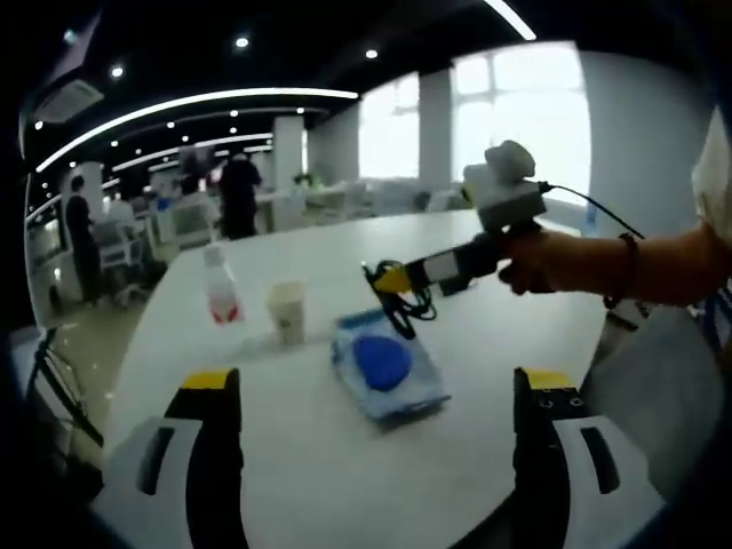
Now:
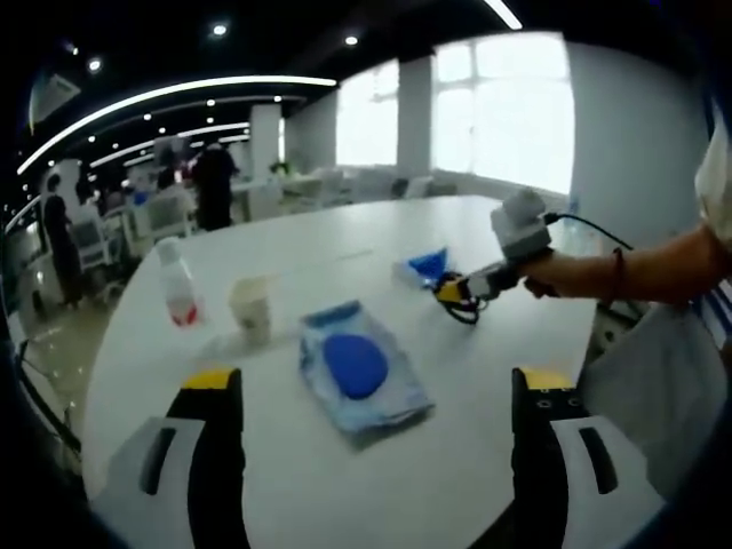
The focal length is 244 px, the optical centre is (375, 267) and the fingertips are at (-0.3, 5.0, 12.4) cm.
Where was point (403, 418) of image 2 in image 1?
[422, 407]
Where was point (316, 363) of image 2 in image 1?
[346, 360]
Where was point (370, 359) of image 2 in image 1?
[394, 357]
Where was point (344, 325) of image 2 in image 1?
[372, 327]
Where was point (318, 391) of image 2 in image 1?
[348, 384]
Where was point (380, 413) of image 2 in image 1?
[402, 403]
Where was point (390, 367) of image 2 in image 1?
[413, 365]
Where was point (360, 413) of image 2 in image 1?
[385, 403]
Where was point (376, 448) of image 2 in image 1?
[398, 434]
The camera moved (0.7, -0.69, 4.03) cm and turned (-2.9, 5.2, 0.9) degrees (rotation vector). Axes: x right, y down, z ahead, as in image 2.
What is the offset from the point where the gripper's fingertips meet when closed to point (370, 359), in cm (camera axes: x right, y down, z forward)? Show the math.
Same point in image 1: (394, 357)
Lens distortion: small
Without the rotation = (394, 357) rotated by (2.9, -5.2, -0.9) degrees = (373, 343)
Parallax in y = 343 − 359 = -16 px
Pixels from centre = 343 − 267 = 76 px
Depth = (focal length × move down − pixels from centre × move ahead) ÷ parallax = (244 × (-0.69) − 76 × 4.03) ÷ (-16) = (-168.36 − 306.28) ÷ (-16) = -474.64 ÷ (-16) = 29.7 cm
Right of the camera ≈ -0.7 cm
Down from the camera ≈ 11.8 cm
Offset = (right, down, depth) − fingertips = (-0.7, 11.8, 29.7) − (-0.3, 5.0, 12.4) = (-0.4, 6.8, 17.3) cm
Between the fingers? no
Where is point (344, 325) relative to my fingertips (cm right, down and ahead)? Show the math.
Same point in image 1: (372, 327)
Lens distortion: small
Without the rotation = (372, 327) rotated by (2.9, -5.2, -0.9) degrees = (351, 315)
Parallax in y = 315 − 325 = -10 px
Pixels from centre = 315 − 267 = 48 px
Depth = (focal length × move down − pixels from centre × move ahead) ÷ parallax = (244 × (-0.69) − 48 × 4.03) ÷ (-10) = (-168.36 − 193.44) ÷ (-10) = -361.8 ÷ (-10) = 36.2 cm
Right of the camera ≈ -4.7 cm
Down from the camera ≈ 8.7 cm
Offset = (right, down, depth) − fingertips = (-4.7, 8.7, 36.2) − (-0.3, 5.0, 12.4) = (-4.4, 3.7, 23.8) cm
Between the fingers? no
